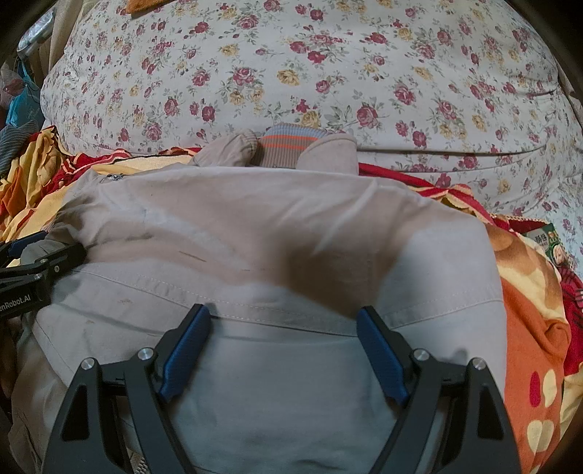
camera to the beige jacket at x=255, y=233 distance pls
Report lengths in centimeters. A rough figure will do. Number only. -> 12
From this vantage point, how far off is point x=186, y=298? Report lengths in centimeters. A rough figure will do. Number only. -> 12
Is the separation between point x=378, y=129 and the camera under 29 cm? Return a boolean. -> true
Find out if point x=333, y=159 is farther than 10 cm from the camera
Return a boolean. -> true
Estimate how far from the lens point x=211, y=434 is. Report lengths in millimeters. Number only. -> 64
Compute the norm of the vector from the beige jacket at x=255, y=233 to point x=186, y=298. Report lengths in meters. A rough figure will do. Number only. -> 0.05
